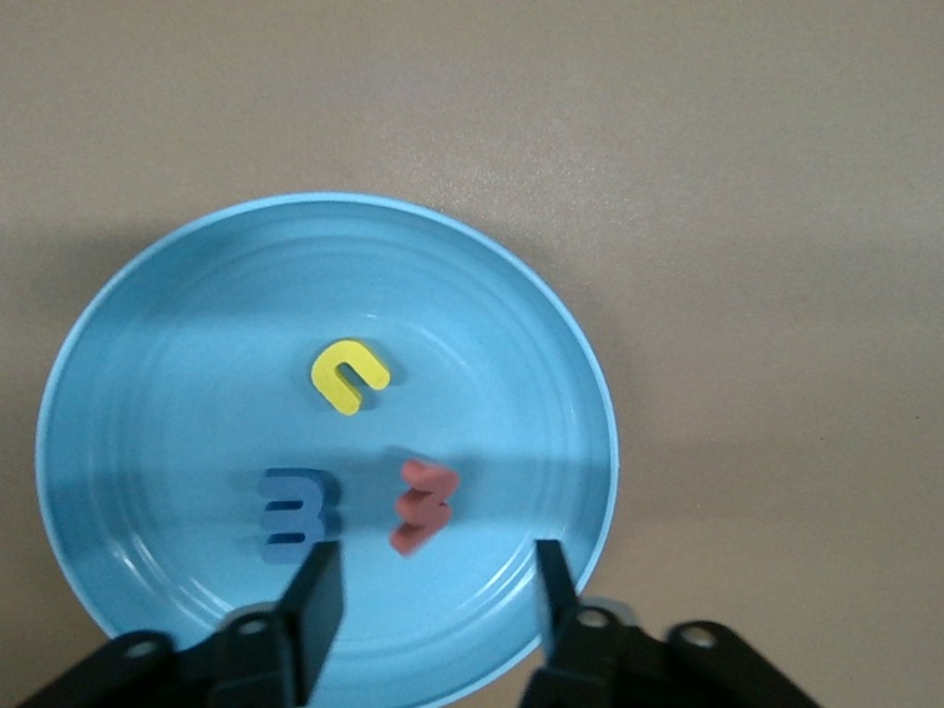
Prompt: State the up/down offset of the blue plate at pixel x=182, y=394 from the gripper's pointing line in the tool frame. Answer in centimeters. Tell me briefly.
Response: 4.1 centimetres up.

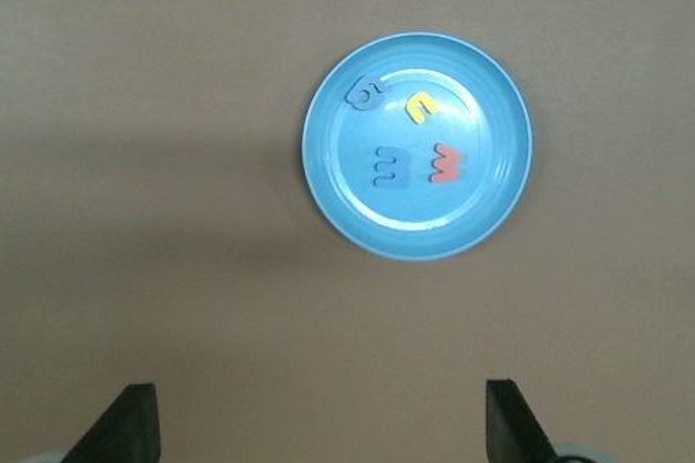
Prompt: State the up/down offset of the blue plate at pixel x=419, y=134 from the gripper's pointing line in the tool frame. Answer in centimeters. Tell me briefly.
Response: 6.7 centimetres up.

